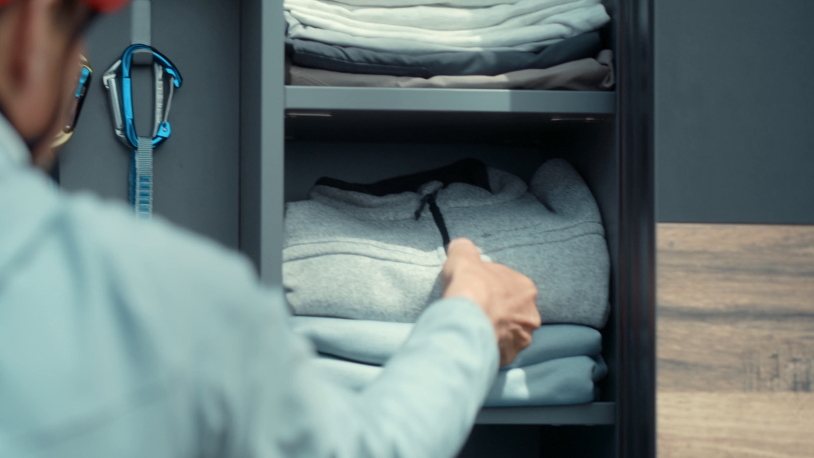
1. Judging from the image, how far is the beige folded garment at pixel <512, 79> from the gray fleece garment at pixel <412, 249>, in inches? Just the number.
7.7
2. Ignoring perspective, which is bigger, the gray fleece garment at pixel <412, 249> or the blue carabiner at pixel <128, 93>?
gray fleece garment
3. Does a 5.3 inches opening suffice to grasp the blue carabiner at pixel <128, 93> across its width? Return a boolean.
true
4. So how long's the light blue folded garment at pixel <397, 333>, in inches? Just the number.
11.7
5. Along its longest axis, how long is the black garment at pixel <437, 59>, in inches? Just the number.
12.0
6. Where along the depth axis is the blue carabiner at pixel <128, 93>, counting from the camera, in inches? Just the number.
45.0
